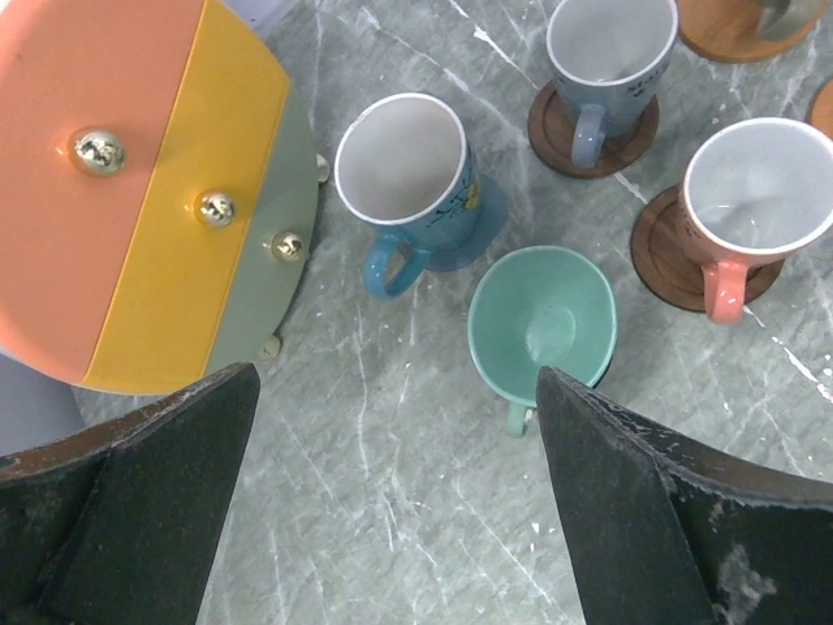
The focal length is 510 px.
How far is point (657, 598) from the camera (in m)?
0.083
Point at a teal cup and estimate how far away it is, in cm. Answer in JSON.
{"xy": [542, 311], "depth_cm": 35.2}
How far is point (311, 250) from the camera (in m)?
0.431
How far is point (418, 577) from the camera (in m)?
0.360
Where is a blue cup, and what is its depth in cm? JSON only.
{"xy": [409, 179], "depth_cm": 35.6}
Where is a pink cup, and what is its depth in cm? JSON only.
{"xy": [756, 194], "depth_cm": 30.1}
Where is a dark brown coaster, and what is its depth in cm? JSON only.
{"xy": [551, 129], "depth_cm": 37.4}
